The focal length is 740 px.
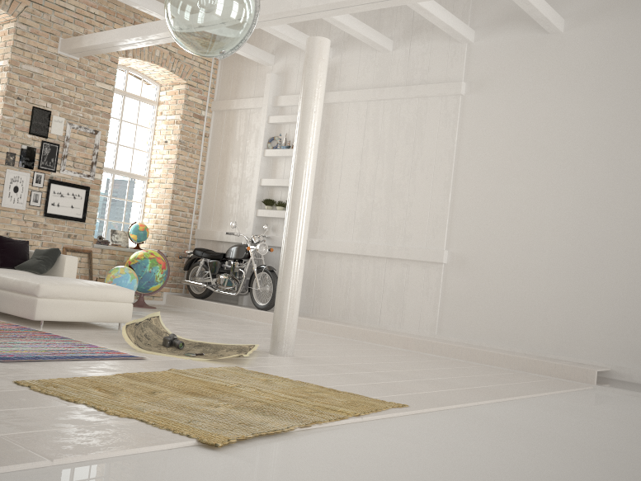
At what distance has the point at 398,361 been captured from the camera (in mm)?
7904

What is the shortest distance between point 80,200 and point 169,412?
24.3ft

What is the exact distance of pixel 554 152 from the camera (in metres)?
9.13

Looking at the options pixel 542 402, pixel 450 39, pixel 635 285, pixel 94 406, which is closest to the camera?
pixel 94 406

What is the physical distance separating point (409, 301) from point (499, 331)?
4.17 ft

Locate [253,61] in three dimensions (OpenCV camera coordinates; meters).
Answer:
(-1.12, -3.00, 12.18)

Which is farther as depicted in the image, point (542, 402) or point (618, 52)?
point (618, 52)

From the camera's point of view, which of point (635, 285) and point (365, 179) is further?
point (365, 179)

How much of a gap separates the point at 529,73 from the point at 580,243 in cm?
224

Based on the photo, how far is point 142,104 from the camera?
1219 centimetres

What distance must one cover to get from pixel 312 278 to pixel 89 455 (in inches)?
323

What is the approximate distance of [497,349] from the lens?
9.14m

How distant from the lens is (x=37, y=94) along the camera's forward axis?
9.82m

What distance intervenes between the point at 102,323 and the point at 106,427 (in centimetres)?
464

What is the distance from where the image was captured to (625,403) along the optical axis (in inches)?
279

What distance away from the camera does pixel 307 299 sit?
1102 cm

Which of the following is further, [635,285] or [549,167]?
[549,167]

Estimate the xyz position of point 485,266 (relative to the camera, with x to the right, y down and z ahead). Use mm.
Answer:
(2057, 317, 9493)

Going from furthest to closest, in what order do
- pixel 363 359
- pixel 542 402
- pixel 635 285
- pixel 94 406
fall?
pixel 635 285, pixel 363 359, pixel 542 402, pixel 94 406

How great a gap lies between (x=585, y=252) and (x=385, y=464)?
6051 mm

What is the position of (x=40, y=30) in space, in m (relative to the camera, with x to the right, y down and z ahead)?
(-3.87, -2.91, 9.80)

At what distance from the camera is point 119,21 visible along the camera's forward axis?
35.6 ft

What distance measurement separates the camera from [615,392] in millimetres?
7897
